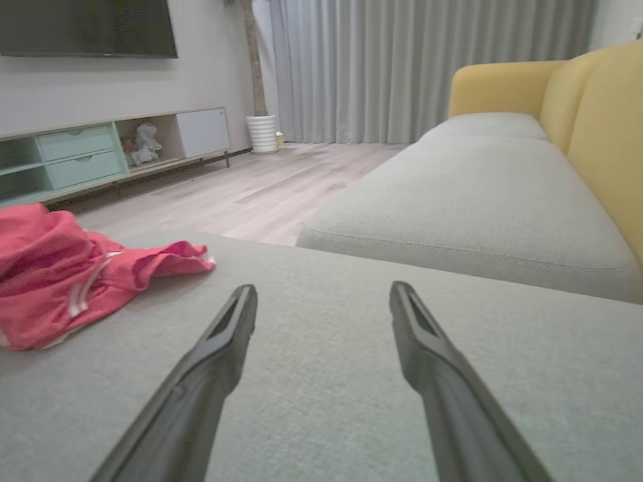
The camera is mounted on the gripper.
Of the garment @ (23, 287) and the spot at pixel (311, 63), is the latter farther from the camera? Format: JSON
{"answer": true}
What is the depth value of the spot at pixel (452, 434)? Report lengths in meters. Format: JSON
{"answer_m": 0.060}
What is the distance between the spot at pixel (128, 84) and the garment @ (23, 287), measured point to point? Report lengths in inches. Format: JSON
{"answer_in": 107.5}
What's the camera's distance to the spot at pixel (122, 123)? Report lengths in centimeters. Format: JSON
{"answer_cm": 240.0}
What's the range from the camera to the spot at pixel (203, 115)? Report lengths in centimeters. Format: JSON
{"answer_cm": 262.8}
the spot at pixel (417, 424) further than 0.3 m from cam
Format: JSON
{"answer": false}
